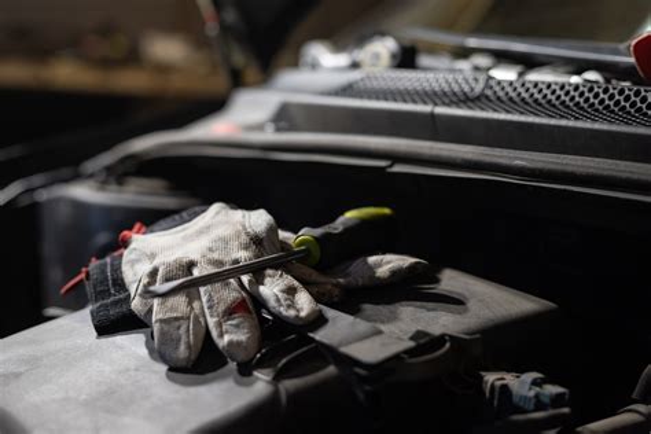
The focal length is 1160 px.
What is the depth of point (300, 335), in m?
0.849
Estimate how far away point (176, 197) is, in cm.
124.6
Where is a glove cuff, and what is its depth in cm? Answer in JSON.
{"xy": [110, 298], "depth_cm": 92.4}
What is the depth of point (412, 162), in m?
1.031
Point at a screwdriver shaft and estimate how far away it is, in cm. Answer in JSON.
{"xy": [224, 273], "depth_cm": 84.8}
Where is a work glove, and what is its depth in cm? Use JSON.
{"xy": [232, 294], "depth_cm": 85.8}
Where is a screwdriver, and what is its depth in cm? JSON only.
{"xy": [309, 247], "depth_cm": 91.8}
